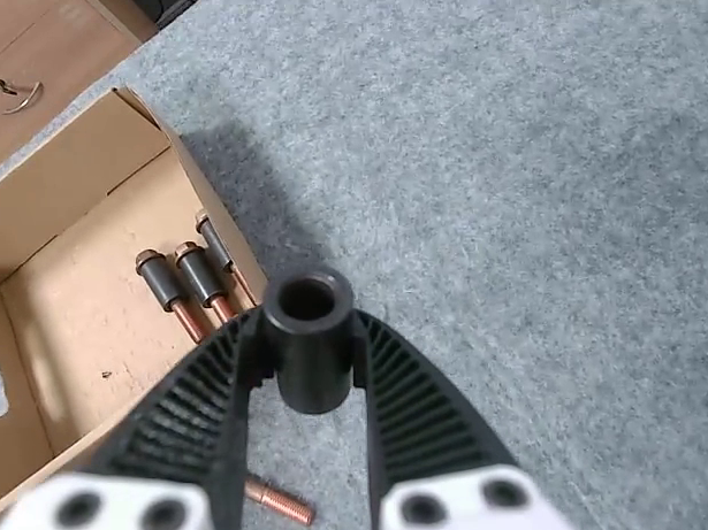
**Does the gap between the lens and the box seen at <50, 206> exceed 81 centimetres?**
nope

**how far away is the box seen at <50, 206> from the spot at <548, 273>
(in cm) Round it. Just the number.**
32

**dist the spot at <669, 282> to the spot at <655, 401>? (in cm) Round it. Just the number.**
6

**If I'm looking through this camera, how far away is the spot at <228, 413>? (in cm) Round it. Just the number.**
10

